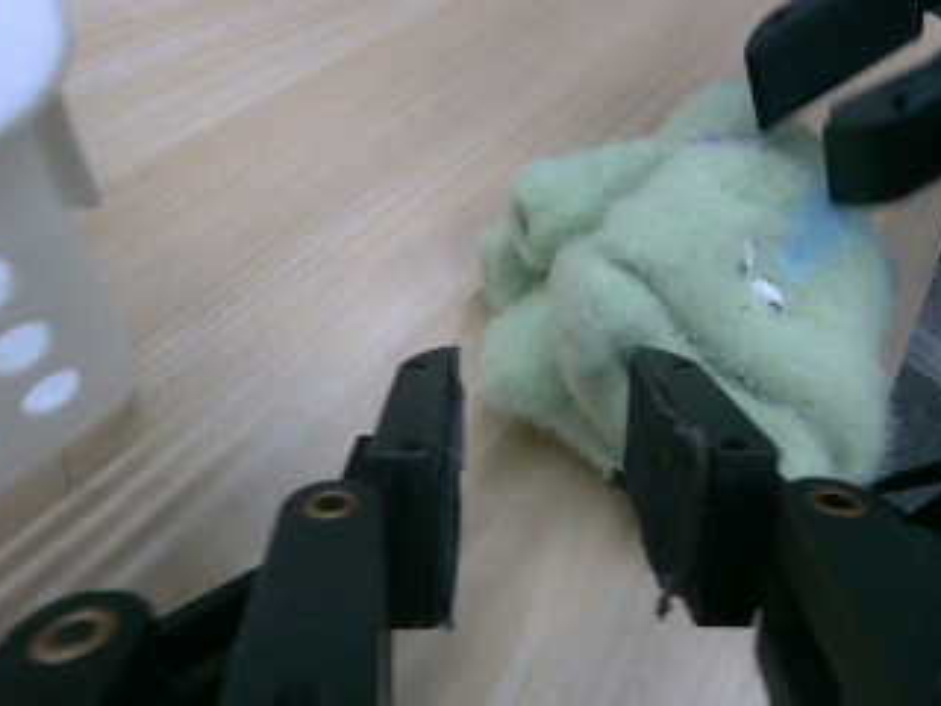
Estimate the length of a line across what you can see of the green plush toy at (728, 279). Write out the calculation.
Actual size: about 8.7 cm
Endpoints: (485, 272), (891, 285)
Size in pixels = sqrt((891 - 485)^2 + (285 - 272)^2) = 406 px
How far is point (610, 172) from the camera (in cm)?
14.2
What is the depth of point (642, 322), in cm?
11.7
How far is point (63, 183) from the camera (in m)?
0.077
